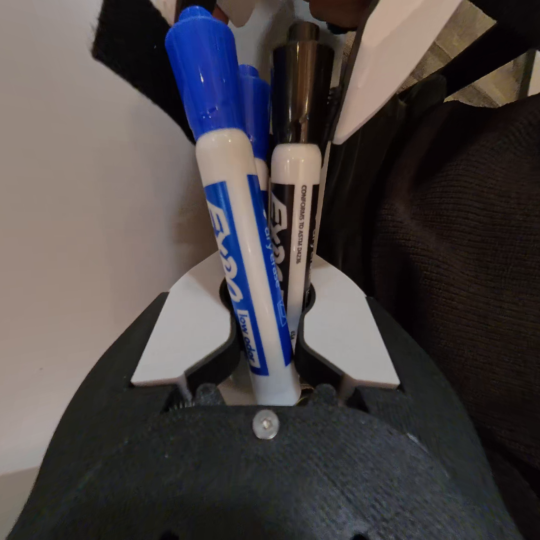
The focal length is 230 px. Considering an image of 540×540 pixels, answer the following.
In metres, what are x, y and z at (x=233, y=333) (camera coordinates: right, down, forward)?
(-0.012, 0.021, 0.076)

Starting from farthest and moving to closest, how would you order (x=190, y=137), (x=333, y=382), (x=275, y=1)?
(x=275, y=1) → (x=190, y=137) → (x=333, y=382)

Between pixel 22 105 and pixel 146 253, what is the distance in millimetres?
79

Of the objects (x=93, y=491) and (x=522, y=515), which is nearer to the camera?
(x=93, y=491)

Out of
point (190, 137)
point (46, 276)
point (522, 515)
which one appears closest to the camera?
point (190, 137)

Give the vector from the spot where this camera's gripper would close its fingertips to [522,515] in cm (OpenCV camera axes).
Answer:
(19.7, 19.9, 3.1)

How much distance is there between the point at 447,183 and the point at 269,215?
220 millimetres

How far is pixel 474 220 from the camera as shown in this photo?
0.207 metres

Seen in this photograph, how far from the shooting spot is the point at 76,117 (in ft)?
0.354

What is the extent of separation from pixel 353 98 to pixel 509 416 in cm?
28.6

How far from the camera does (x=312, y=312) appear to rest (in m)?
0.085

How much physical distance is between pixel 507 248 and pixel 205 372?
26.3cm

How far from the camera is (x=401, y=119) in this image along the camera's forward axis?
0.277 meters

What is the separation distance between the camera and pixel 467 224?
0.208 metres

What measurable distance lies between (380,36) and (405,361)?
0.087m

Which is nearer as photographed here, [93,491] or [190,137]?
[93,491]

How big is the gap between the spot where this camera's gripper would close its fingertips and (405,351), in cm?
9.3

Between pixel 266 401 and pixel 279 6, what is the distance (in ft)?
0.748

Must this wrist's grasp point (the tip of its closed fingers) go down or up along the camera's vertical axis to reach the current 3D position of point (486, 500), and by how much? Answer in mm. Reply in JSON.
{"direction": "down", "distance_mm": 53}

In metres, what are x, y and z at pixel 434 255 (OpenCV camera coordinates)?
(0.153, -0.014, 0.212)

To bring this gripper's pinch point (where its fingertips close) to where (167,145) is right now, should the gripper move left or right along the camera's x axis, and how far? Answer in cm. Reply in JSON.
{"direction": "left", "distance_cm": 5.6}

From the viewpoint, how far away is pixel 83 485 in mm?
41

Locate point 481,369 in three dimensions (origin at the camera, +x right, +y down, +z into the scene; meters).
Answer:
(0.192, 0.090, 0.205)

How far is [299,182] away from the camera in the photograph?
0.240ft

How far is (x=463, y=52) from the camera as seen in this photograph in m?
0.311

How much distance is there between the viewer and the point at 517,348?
19.0cm
